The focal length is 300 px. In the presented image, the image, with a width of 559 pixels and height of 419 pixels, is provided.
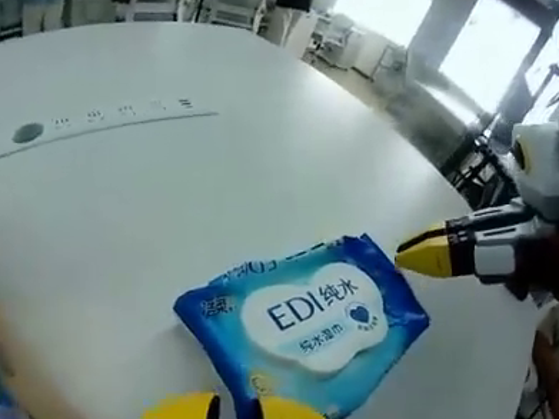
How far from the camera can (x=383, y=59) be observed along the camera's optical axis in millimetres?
3710

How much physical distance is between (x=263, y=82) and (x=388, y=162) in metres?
0.271

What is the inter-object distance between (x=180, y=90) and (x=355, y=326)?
1.303 feet

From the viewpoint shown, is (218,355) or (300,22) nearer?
(218,355)

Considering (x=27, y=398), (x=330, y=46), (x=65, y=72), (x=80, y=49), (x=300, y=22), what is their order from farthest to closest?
(x=330, y=46)
(x=300, y=22)
(x=80, y=49)
(x=65, y=72)
(x=27, y=398)

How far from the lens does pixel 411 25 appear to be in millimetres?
3285

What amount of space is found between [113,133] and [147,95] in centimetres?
11.3

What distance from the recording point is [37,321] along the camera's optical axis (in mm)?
141

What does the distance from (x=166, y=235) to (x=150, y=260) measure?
0.028 m

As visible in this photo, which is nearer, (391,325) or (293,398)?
(293,398)

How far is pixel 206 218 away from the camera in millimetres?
258

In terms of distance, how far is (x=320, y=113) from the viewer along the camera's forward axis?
1.724 feet

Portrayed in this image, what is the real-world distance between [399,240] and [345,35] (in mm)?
4224

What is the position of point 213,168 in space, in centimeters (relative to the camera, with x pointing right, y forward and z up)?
(-6.8, 30.9, 4.4)

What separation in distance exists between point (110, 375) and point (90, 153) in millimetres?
222

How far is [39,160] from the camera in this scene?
0.231 metres

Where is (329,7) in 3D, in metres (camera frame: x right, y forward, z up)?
(0.821, 3.627, 2.948)

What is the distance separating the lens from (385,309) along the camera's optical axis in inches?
8.02

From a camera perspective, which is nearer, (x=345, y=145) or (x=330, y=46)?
(x=345, y=145)

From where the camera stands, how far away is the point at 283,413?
8.4 centimetres

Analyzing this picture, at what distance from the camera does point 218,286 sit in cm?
17.4

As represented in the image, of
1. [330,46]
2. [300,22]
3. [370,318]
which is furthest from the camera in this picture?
[330,46]

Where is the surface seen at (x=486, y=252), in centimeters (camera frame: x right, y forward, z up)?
(14.1, 16.6, -2.2)
